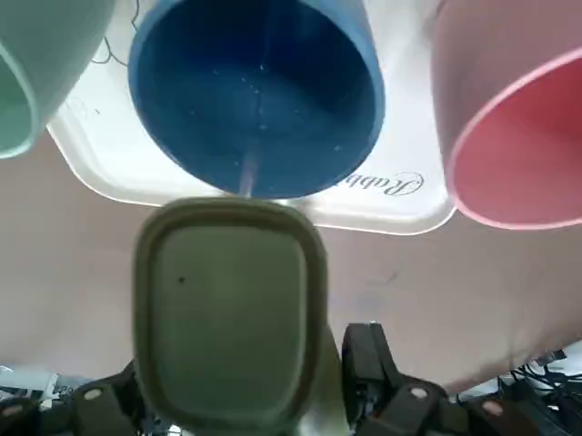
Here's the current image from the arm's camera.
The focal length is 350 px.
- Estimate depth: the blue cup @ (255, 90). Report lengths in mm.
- Roughly 168 millimetres
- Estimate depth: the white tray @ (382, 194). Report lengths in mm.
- Roughly 285 millimetres
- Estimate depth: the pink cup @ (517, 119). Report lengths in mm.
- Roughly 168 millimetres
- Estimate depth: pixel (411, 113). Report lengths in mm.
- Roughly 223 millimetres
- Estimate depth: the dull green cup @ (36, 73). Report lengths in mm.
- Roughly 111 millimetres
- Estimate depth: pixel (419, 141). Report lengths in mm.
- Roughly 240 millimetres
